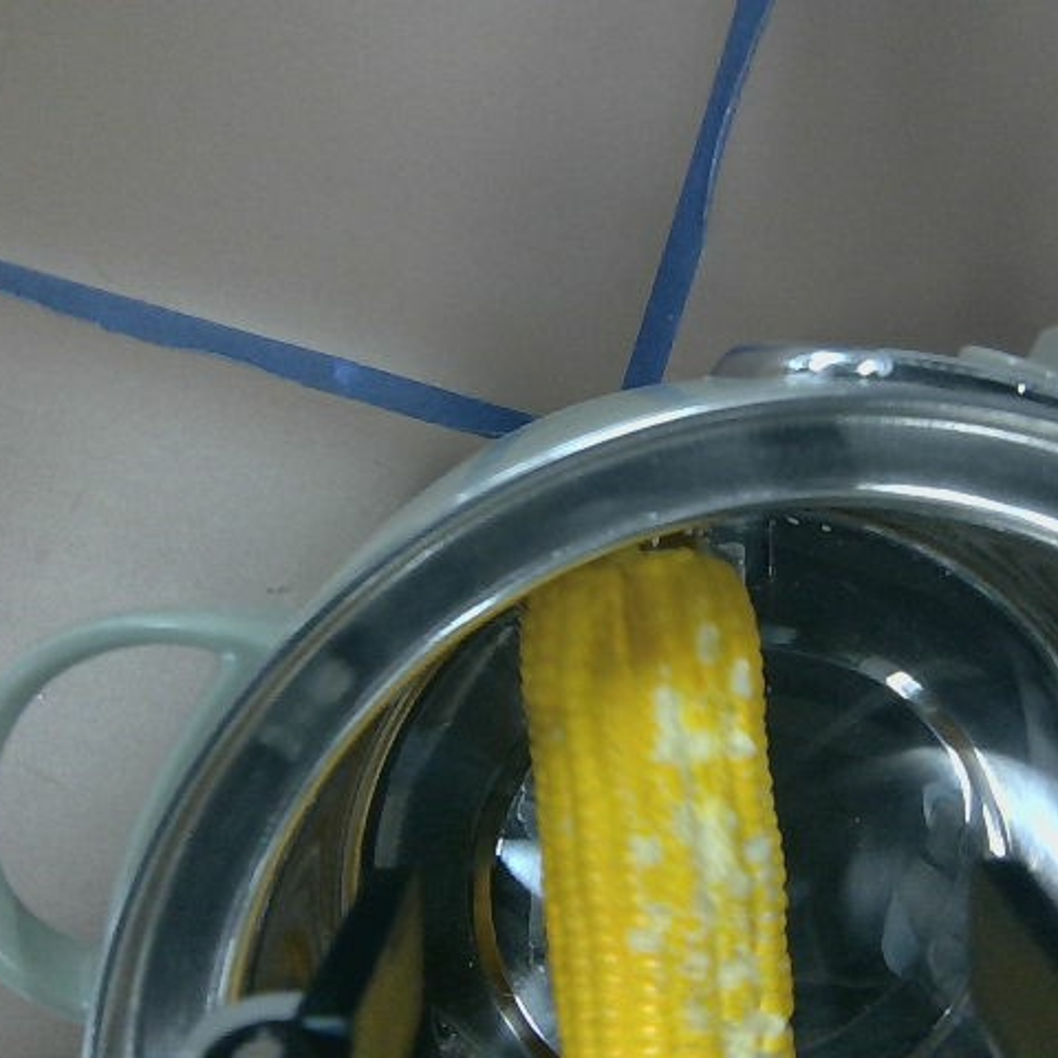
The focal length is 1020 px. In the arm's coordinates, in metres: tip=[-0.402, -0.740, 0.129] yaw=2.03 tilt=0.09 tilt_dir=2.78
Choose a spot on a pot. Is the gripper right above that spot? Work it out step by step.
Pot: at (1034, 618)
Spot straight below the gripper: (664, 834)
Gap right in the image ~ 0.089 m
Gap up in the image ~ 0.033 m
Image right, in the arm's axes = (cos(yaw), sin(yaw)) = (cos(2.03), sin(2.03)) = (-0.443, 0.896)
Image up, in the arm's axes = (-sin(yaw), cos(yaw)) = (-0.896, -0.443)
Move = gap right * image right + gap up * image up = 0.089 * (-0.443, 0.896) + 0.033 * (-0.896, -0.443) = (-0.069, 0.065) m
Target = tip + move = (-0.402, -0.740) + (-0.069, 0.065) = (-0.471, -0.675) m
Length of the move = sqrt((-0.069)**2 + 0.065**2) = 0.095 m
Lined up (within 0.02 m)? 0.095 >= 0.02, so no
